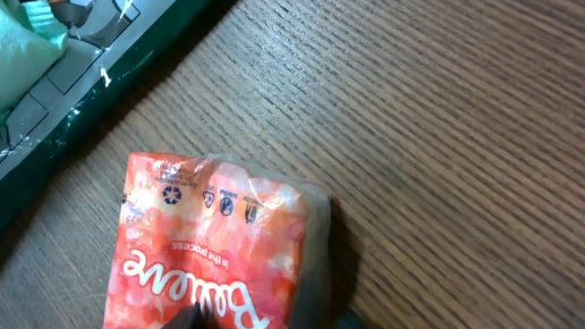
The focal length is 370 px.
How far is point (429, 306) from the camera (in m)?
0.093
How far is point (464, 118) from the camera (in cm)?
9.3
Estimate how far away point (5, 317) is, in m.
0.150
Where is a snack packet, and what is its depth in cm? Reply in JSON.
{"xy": [225, 225], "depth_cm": 8.5}
